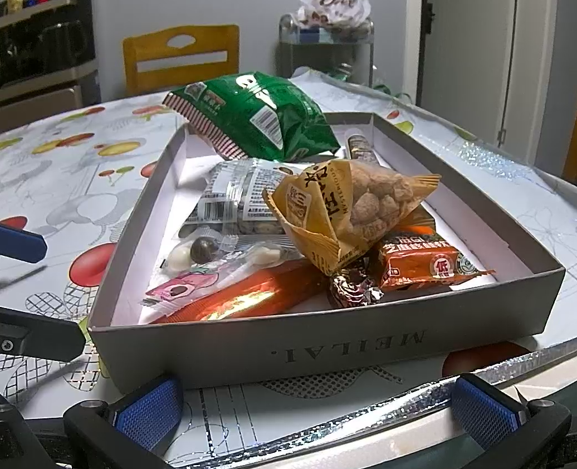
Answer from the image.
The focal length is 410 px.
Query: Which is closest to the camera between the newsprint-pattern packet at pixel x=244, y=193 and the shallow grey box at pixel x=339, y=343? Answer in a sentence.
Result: The shallow grey box is in front.
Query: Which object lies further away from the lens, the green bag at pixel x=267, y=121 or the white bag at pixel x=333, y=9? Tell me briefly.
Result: The white bag, I'd say.
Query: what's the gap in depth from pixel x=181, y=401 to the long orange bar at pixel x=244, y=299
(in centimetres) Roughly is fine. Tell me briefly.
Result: Looks like 5 cm.
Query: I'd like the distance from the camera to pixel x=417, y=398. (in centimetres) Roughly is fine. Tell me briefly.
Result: Estimated at 14 cm.
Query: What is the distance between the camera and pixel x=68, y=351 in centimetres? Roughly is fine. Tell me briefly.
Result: Somewhere near 16 cm.
